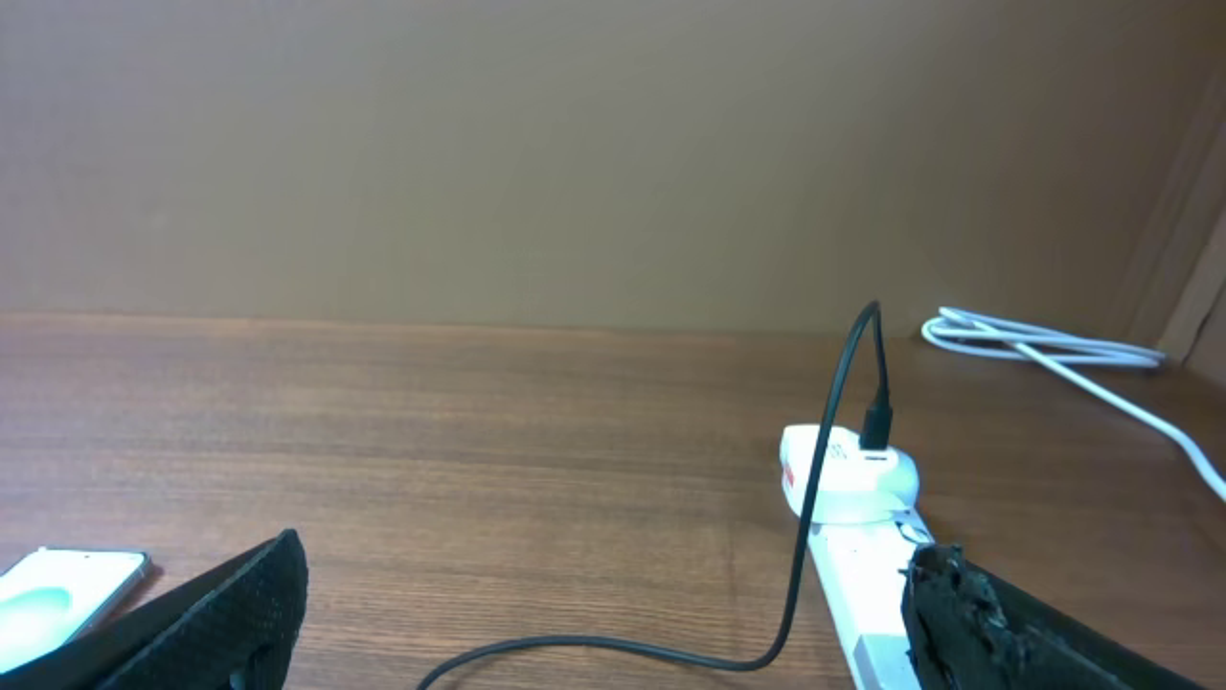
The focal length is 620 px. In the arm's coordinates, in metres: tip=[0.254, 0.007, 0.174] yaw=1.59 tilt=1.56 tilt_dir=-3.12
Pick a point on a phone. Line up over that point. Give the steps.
Phone: pixel (66, 585)
Where the gripper would land: below the image
Gap right in the image ≈ -0.275 m
Gap up in the image ≈ 0.160 m
Image right, in the arm's axes = (cos(yaw), sin(yaw)) = (cos(1.59), sin(1.59)) = (-0.019, 1.000)
Image up, in the arm's axes = (-sin(yaw), cos(yaw)) = (-1.000, -0.019)
Move = gap right × image right + gap up × image up = -0.275 × (-0.019, 1.000) + 0.160 × (-1.000, -0.019) = (-0.155, -0.278) m
Goal = tip + move = (0.254, 0.007) + (-0.155, -0.278) = (0.099, -0.271) m
Distance to move = √((-0.155)² + (-0.278)²) = 0.318 m
Lined up to begin with (within 0.02 m)? 0.318 ≥ 0.02, so no
